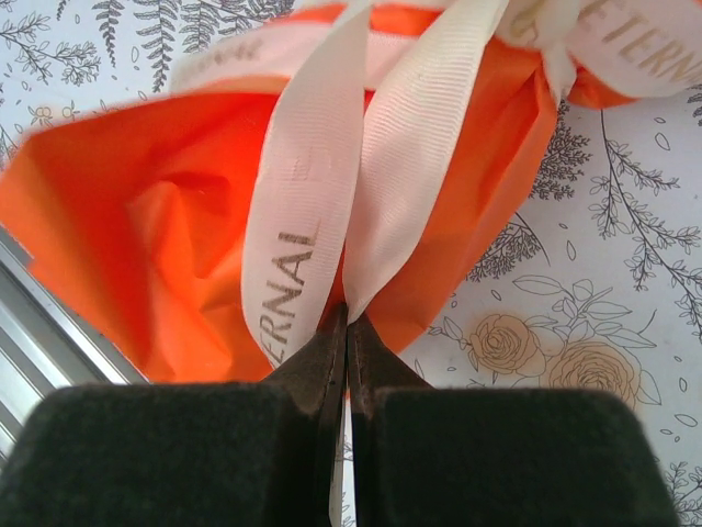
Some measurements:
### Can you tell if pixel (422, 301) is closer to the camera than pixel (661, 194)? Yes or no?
Yes

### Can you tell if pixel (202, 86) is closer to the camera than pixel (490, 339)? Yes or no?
Yes

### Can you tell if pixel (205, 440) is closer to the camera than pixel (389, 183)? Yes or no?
Yes

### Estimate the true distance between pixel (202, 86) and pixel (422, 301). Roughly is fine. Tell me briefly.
Looks like 4 in.

